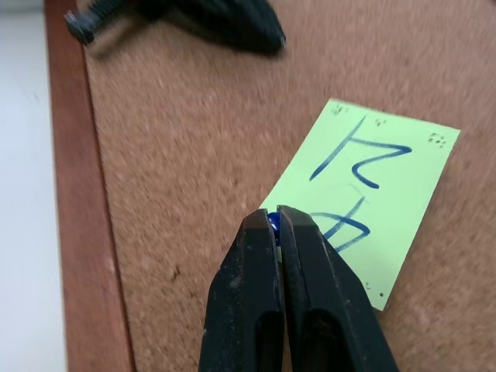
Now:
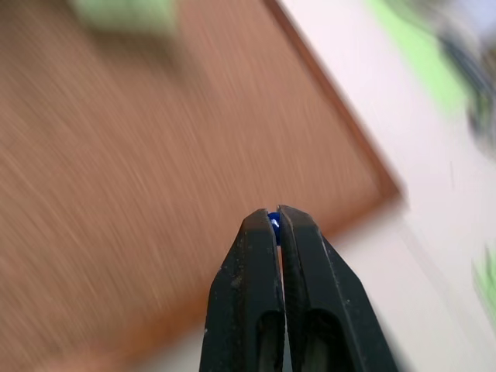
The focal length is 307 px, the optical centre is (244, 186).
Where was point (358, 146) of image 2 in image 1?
out of view
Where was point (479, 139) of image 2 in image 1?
out of view
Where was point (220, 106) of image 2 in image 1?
[454, 113]
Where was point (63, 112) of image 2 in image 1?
[277, 133]
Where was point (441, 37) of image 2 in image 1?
out of view
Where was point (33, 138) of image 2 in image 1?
[251, 163]
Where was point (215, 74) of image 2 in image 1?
[436, 76]
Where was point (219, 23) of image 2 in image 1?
[425, 20]
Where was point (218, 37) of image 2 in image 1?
[429, 34]
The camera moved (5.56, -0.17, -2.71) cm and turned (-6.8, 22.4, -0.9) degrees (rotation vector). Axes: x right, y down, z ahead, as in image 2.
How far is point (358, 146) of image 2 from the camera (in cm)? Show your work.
Match in image 1: out of view, so can't triangulate
Depth ~ 23.4 cm
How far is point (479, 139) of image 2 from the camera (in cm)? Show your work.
Match in image 1: out of view, so can't triangulate
Depth ~ 34.2 cm
